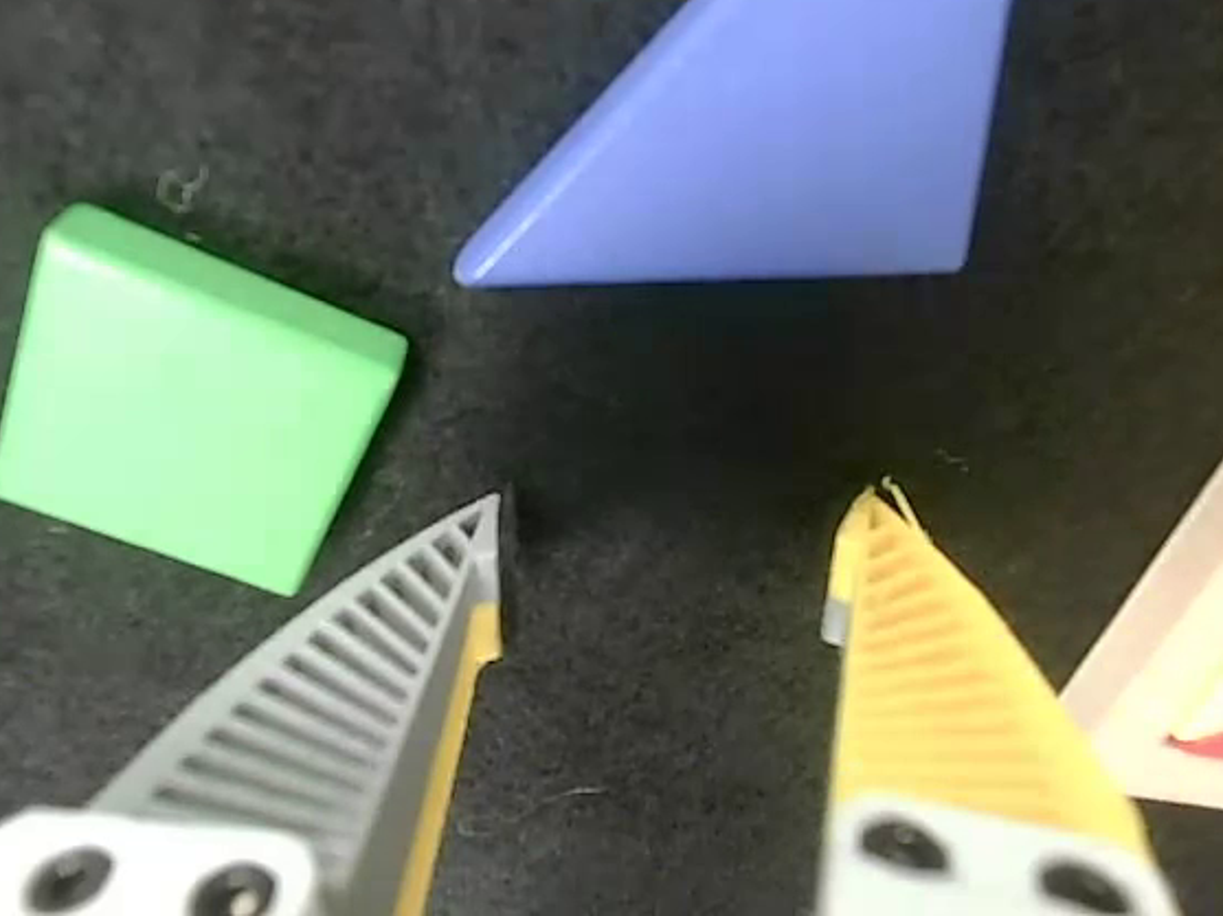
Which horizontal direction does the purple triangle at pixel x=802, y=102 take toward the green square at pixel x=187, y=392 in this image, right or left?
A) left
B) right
A
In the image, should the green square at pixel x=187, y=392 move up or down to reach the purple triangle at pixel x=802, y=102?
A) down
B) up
B
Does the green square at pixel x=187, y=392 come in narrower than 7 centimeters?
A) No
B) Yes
B
